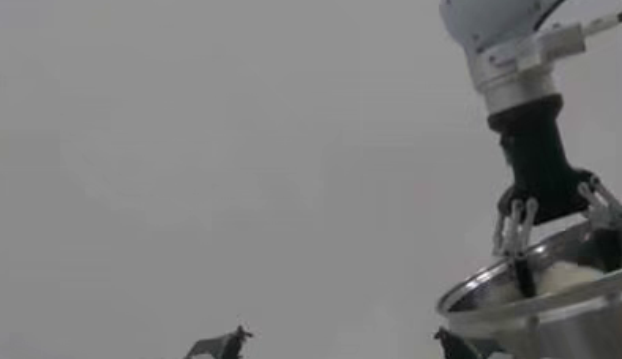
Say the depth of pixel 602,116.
Around 80.8 cm.

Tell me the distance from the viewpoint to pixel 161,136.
Around 63.2 cm.

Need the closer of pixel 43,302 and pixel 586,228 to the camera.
Pixel 586,228.

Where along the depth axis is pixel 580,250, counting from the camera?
Around 51.5 cm.

